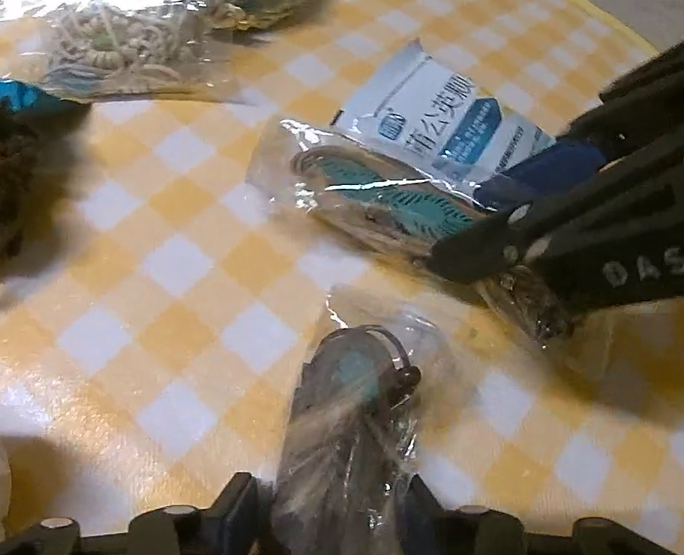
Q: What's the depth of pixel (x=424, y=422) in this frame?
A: 17.0 centimeters.
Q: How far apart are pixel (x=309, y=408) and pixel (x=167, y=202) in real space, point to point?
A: 9.3 centimeters.
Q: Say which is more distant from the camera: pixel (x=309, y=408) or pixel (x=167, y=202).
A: Pixel (x=167, y=202).
